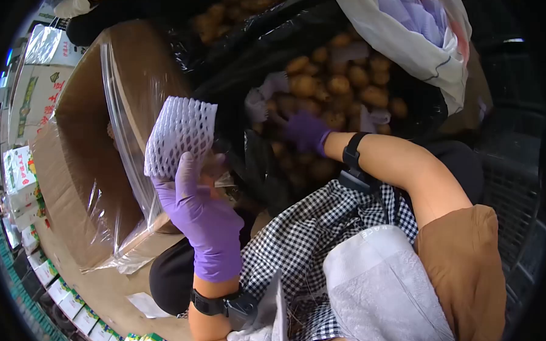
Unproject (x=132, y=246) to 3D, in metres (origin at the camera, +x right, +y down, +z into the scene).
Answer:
(-0.290, 0.155, 0.279)

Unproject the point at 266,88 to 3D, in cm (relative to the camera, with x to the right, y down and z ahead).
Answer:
(-1.6, -19.4, 41.4)

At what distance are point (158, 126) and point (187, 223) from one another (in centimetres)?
11.1

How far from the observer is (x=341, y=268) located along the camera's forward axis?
0.17 meters

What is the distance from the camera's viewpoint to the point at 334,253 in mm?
187

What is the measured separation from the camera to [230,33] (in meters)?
0.24

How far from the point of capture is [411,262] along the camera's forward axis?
119 mm

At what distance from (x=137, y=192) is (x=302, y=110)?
0.38 metres

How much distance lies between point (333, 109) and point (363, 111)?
0.296ft

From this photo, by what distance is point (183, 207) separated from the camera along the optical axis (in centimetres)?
14.9

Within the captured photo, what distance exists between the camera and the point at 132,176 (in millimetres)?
247

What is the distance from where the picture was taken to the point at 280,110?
43.5 centimetres

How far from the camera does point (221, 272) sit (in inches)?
6.93

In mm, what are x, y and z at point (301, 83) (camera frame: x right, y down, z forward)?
(66, -200, 392)

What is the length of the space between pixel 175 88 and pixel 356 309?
0.42 metres

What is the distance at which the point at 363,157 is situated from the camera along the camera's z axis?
0.871ft

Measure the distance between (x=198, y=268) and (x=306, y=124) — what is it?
1.089 feet
